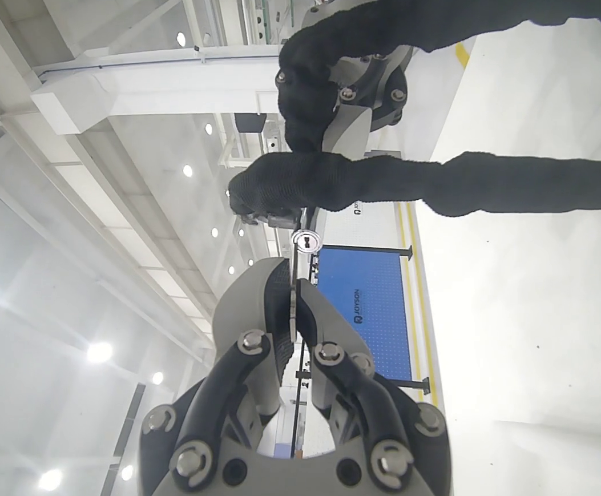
The keyhole @ 307,241 has a depth from the camera of 15 cm.
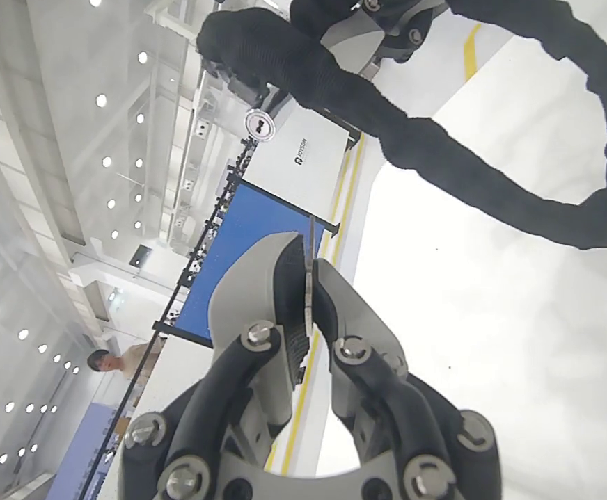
The keyhole @ 260,124 has a depth from the camera of 18 cm.
